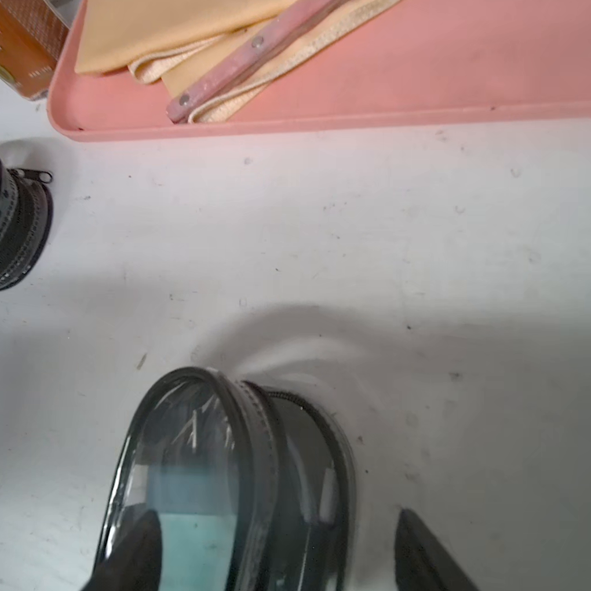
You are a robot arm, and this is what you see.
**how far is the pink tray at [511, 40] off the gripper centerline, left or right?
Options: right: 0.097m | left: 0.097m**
right: 0.097m

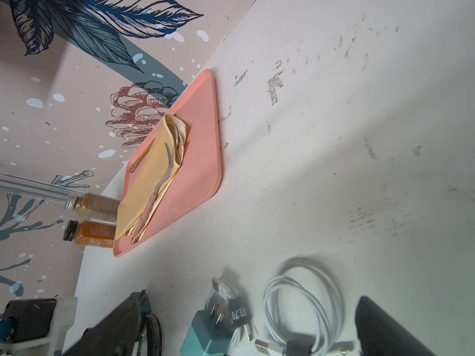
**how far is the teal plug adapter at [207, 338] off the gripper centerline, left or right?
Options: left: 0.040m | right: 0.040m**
left: 0.040m

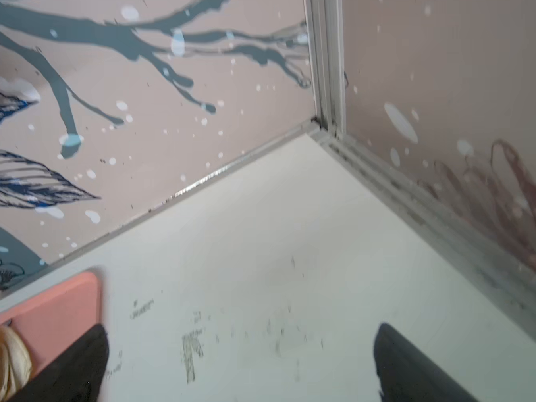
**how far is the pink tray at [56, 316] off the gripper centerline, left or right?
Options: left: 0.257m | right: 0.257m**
left: 0.257m

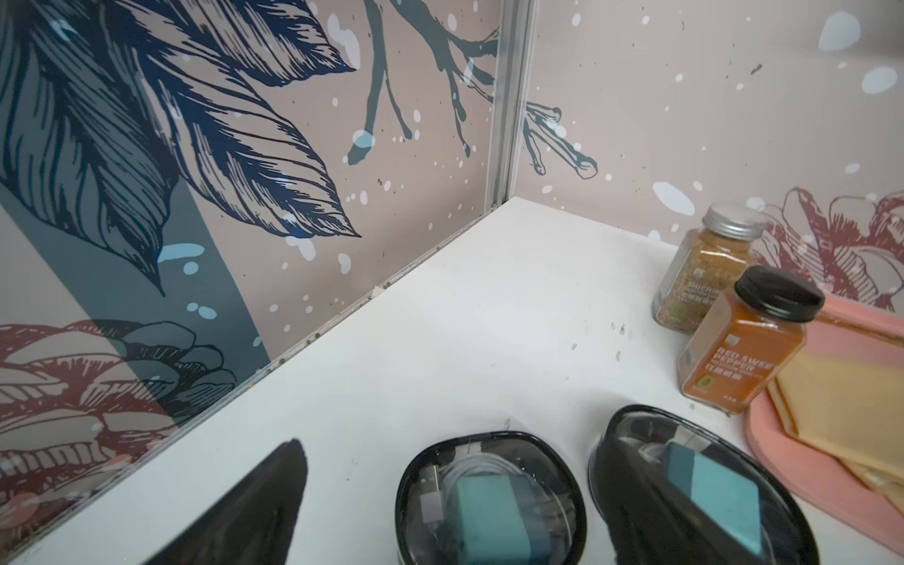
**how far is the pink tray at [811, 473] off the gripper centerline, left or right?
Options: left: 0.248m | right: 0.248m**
right: 0.248m

